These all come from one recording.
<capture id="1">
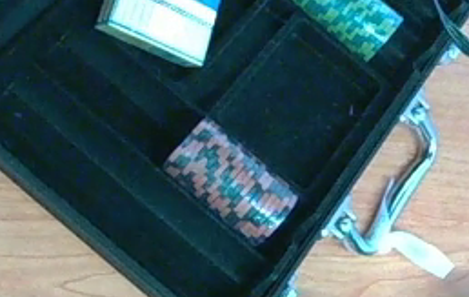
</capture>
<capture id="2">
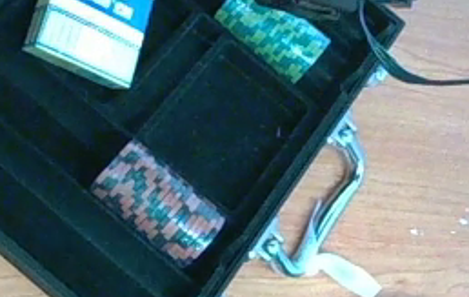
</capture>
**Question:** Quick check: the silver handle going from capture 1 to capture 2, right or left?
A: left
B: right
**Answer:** A

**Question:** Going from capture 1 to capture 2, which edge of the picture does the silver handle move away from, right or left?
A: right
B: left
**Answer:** A

